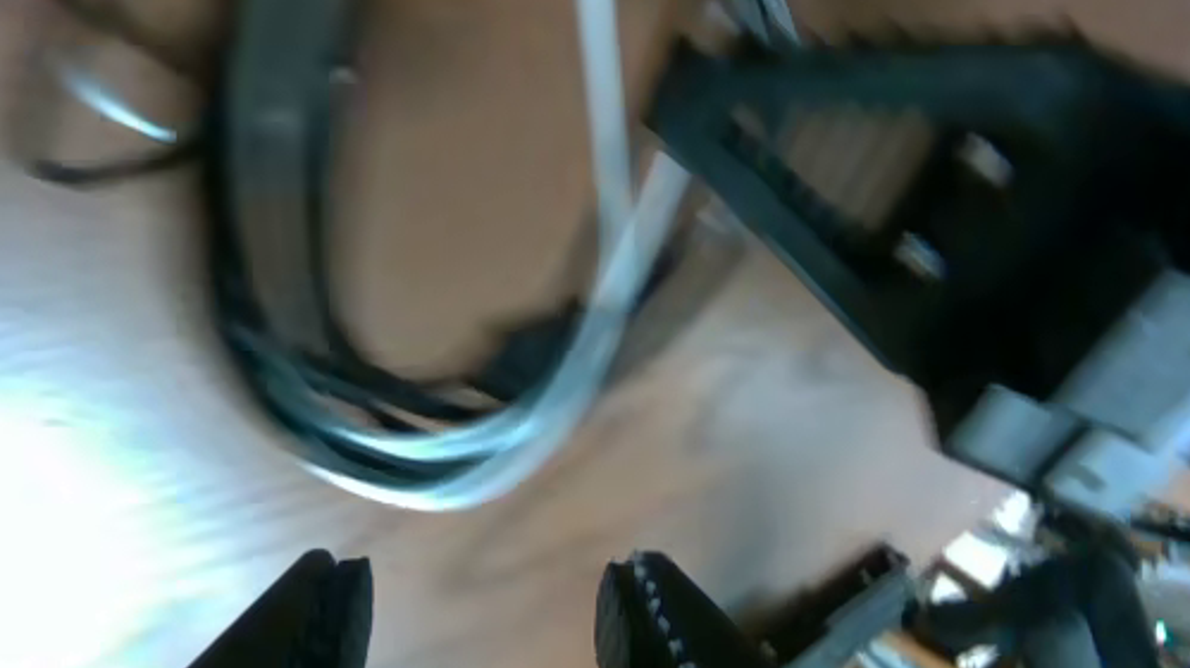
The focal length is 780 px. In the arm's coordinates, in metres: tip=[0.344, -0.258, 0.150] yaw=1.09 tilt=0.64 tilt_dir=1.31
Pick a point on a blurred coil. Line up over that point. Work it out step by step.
Blurred coil: pixel (413, 440)
Spot straight below the gripper: (151, 292)
Offset right in the picture ≈ 0.084 m
Offset up in the picture ≈ -0.070 m
Picture right, in the arm's axes = (cos(yaw), sin(yaw)) = (cos(1.09), sin(1.09)) = (0.462, 0.887)
Picture up, in the arm's axes = (-sin(yaw), cos(yaw)) = (-0.887, 0.462)
Move = offset right × picture right + offset up × picture up = 0.084 × (0.462, 0.887) + (-0.070) × (-0.887, 0.462) = (0.101, 0.042) m
Goal = tip + move = (0.344, -0.258) + (0.101, 0.042) = (0.445, -0.216) m
Distance to move = √(0.101² + 0.042²) = 0.109 m
Lined up to begin with (within 0.02 m)? 0.109 ≥ 0.02, so no
